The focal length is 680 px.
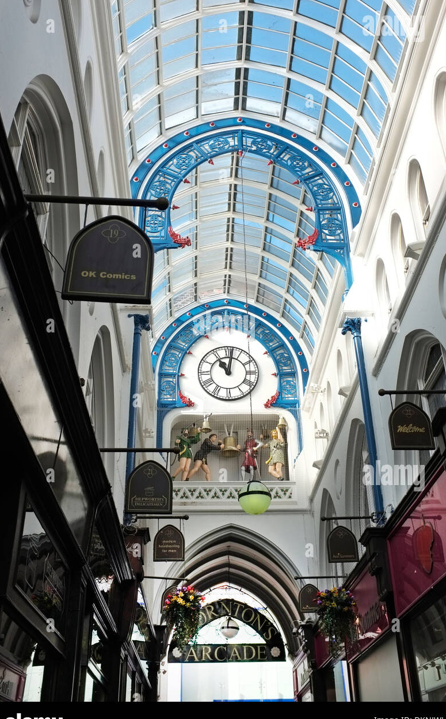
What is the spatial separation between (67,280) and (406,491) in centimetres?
723

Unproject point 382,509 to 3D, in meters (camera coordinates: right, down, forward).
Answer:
(2.75, 2.58, 11.75)

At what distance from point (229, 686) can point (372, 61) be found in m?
22.1

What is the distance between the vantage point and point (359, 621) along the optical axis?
40.6ft

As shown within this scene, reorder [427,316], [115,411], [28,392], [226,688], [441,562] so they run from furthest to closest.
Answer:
[226,688] → [115,411] → [427,316] → [441,562] → [28,392]

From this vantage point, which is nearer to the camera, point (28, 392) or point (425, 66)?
point (28, 392)

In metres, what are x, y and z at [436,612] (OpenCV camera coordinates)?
(2.58, 3.05, 8.27)

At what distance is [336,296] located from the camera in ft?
53.5

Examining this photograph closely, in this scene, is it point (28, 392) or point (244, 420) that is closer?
point (28, 392)

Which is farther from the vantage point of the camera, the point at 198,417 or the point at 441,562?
the point at 198,417

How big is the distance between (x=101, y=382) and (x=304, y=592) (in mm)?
8407

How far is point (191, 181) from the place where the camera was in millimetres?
18847

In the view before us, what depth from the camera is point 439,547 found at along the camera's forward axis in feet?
26.0

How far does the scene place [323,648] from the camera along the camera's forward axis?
17.1 metres

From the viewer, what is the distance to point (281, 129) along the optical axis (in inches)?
667

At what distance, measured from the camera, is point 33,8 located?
19.7 ft

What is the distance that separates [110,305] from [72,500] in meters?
5.24

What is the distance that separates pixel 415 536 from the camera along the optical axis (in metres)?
8.99

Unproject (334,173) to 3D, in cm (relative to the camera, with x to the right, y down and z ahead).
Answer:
(259, -432, 1585)

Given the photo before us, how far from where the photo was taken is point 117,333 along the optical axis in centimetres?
1200

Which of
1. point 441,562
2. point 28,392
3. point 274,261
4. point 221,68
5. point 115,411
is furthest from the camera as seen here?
point 274,261

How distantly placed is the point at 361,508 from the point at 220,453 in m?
8.48

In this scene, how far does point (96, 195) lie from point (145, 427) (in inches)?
424
